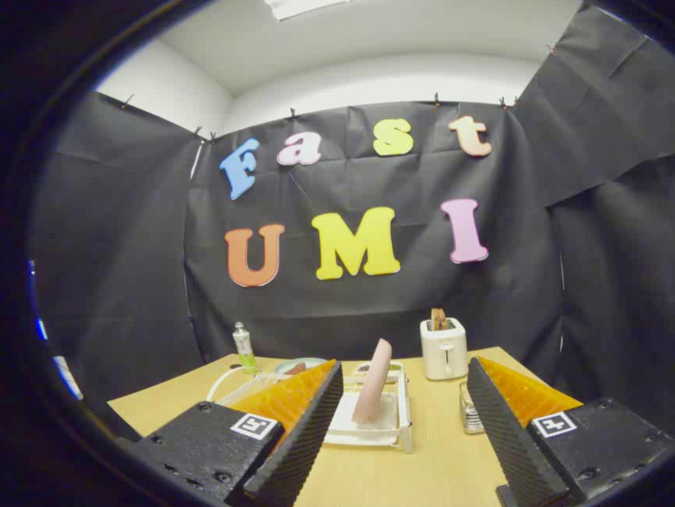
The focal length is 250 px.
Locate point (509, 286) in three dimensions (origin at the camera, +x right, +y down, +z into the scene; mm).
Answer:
(704, 154, 862)

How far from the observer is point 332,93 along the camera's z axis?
4.282 feet

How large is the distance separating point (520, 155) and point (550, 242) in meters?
0.528

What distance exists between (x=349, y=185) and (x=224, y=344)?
1.069 meters

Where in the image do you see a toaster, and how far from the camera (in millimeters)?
(444, 348), 581 millimeters

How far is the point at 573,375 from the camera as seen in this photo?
22.43 inches

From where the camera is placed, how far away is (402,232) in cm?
102.5

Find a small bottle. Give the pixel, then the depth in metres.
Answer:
[244,347], 0.781 metres

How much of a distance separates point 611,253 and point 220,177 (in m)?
1.839

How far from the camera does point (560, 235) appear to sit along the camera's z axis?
76.0cm

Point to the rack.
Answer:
[375, 428]

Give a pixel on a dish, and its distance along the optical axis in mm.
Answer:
[299, 365], 839 mm

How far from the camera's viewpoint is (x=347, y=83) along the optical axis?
130.5cm

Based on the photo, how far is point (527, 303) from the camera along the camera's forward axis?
2.674ft

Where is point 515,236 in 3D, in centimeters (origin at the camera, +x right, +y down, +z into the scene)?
(74.4, -9.3, 87.9)

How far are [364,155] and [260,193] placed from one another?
545 mm

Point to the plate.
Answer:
(373,380)

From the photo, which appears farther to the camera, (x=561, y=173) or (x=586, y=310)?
(x=561, y=173)

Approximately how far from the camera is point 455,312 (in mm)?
911

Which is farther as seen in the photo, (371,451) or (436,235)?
(436,235)

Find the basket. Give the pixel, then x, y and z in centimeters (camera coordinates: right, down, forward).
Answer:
[470,415], at (20.2, 32.0, 29.8)

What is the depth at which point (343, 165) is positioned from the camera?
114.1 centimetres

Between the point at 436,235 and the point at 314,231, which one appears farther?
the point at 314,231
